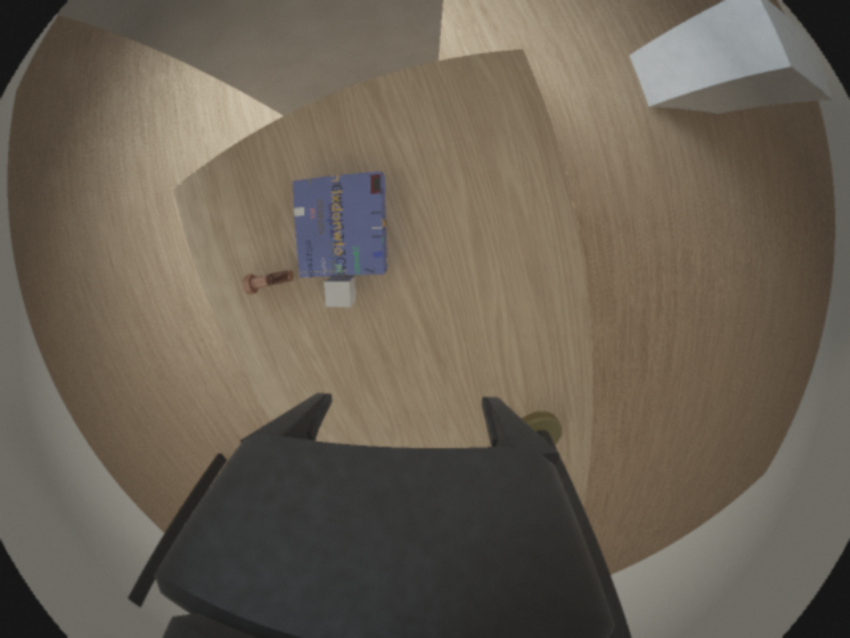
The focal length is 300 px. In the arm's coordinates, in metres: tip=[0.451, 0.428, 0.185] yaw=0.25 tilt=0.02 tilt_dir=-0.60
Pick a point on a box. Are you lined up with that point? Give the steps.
Box: pixel (340, 225)
Where the gripper would land: (420, 271)
Gap right in the image ~ -0.089 m
Gap up in the image ~ 0.062 m
Image right, in the arm's axes = (cos(yaw), sin(yaw)) = (cos(0.25), sin(0.25)) = (0.969, 0.247)
Image up, in the arm's axes = (-sin(yaw), cos(yaw)) = (-0.247, 0.969)
Move = gap right * image right + gap up * image up = -0.089 * (0.969, 0.247) + 0.062 * (-0.247, 0.969) = (-0.102, 0.038) m
Target = tip + move = (0.451, 0.428) + (-0.102, 0.038) = (0.349, 0.466) m
Distance to move = sqrt((-0.102)**2 + 0.038**2) = 0.109 m
Lined up (within 0.02 m)? 0.109 >= 0.02, so no
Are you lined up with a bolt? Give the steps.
Bolt: pixel (256, 282)
Where the gripper would land: (420, 271)
Gap right in the image ~ -0.218 m
Gap up in the image ~ -0.004 m
Image right, in the arm's axes = (cos(yaw), sin(yaw)) = (cos(0.25), sin(0.25)) = (0.969, 0.247)
Image up, in the arm's axes = (-sin(yaw), cos(yaw)) = (-0.247, 0.969)
Move = gap right * image right + gap up * image up = -0.218 * (0.969, 0.247) + (-0.004) * (-0.247, 0.969) = (-0.210, -0.058) m
Target = tip + move = (0.451, 0.428) + (-0.210, -0.058) = (0.241, 0.370) m
Distance to move = sqrt((-0.210)**2 + (-0.058)**2) = 0.218 m
Lined up (within 0.02 m)? 0.218 >= 0.02, so no
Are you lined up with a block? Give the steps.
Block: pixel (340, 291)
Where the gripper would land: (420, 271)
Gap right in the image ~ -0.094 m
Gap up in the image ~ -0.017 m
Image right, in the arm's axes = (cos(yaw), sin(yaw)) = (cos(0.25), sin(0.25)) = (0.969, 0.247)
Image up, in the arm's axes = (-sin(yaw), cos(yaw)) = (-0.247, 0.969)
Move = gap right * image right + gap up * image up = -0.094 * (0.969, 0.247) + (-0.017) * (-0.247, 0.969) = (-0.087, -0.040) m
Target = tip + move = (0.451, 0.428) + (-0.087, -0.040) = (0.364, 0.388) m
Distance to move = sqrt((-0.087)**2 + (-0.040)**2) = 0.096 m
Lined up (within 0.02 m)? 0.096 >= 0.02, so no
